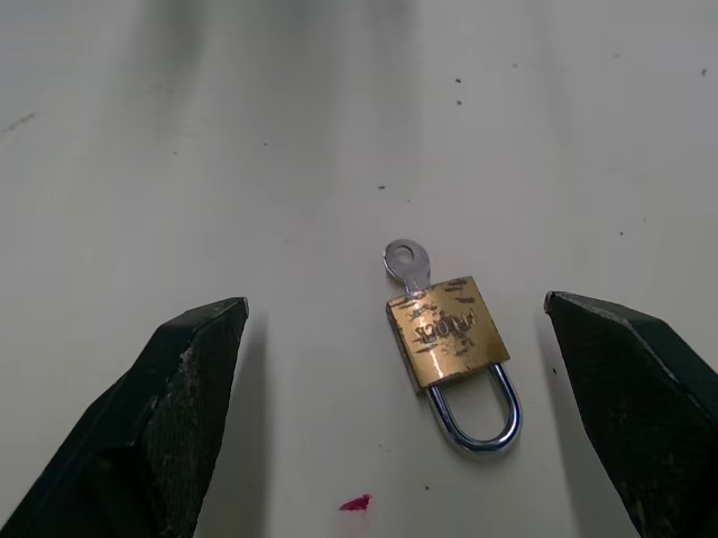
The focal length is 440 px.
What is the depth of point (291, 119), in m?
0.147
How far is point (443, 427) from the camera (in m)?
0.101
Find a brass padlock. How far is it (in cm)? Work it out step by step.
Position in the image: (442, 324)
Edges: (413, 242), (491, 453)
Span in the image = √((491 - 413)² + (453 - 242)²) = 225 px
Physical span ≈ 5.6 cm
Depth = focal length · physical span / span in the image = 440 · 5.6 / 225 = 11.0 cm
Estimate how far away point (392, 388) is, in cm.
10.6
